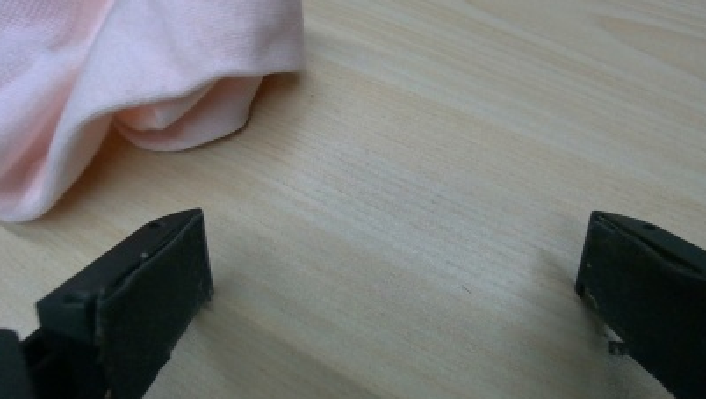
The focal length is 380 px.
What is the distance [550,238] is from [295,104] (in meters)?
0.087

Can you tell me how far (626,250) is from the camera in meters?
0.070

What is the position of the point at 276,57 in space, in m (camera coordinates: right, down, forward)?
(-0.022, -0.041, 0.109)

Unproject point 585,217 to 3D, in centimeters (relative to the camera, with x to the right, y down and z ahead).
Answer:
(6.6, 0.5, 10.6)

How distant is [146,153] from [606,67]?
0.511 feet

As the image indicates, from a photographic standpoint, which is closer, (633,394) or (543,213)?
(633,394)

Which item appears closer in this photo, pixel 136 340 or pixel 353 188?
pixel 136 340

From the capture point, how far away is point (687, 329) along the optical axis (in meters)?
0.059

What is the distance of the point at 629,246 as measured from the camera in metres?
0.069

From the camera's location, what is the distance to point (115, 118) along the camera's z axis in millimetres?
110

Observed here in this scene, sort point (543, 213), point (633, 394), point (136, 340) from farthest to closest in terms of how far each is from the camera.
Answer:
1. point (543, 213)
2. point (633, 394)
3. point (136, 340)

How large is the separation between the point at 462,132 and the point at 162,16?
90mm

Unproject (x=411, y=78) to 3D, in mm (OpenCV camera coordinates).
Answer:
(20, -41, 130)

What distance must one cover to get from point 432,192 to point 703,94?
0.101 meters

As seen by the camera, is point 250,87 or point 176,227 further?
point 250,87

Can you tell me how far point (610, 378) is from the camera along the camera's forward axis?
0.088 meters

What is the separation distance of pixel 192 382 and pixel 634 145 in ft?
0.465

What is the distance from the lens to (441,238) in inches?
4.11

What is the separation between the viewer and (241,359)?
9.2 cm

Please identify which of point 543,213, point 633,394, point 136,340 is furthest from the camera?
point 543,213

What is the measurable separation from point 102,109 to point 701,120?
0.574 ft

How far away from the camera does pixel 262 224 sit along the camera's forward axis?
0.107 meters

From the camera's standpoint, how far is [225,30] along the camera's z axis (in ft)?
0.326
